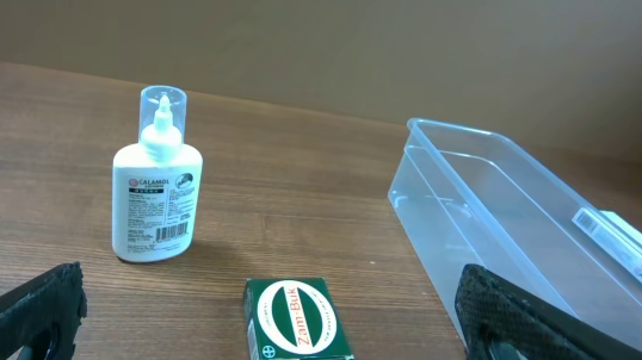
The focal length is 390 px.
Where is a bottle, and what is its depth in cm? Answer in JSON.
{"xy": [156, 163], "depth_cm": 26.2}
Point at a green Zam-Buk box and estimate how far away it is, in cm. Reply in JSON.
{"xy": [291, 317], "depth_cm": 26.3}
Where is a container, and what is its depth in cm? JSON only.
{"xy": [467, 227], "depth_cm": 32.0}
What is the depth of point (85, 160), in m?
0.41
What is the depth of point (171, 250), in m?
0.31
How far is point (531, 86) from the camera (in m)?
0.67
